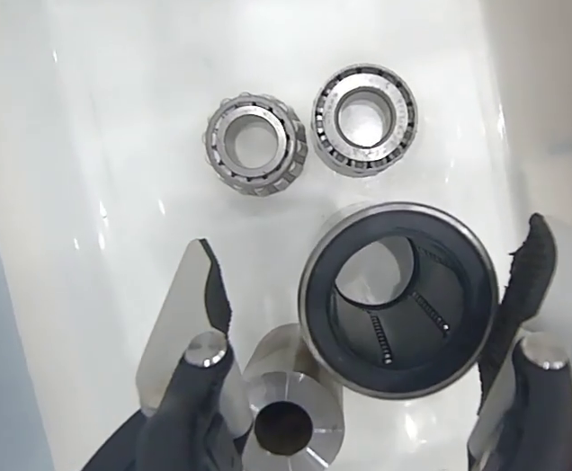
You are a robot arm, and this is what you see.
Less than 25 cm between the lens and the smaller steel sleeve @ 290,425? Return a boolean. True
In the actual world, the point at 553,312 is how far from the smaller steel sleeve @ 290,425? Around 8.5 cm
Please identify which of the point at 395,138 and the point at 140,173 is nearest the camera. The point at 395,138
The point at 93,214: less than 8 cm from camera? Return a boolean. False
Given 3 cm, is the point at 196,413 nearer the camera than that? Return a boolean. False
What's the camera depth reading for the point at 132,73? Around 17.8 cm
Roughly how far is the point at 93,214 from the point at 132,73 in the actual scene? Around 5.8 cm
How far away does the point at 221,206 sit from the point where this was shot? Around 17.9 cm
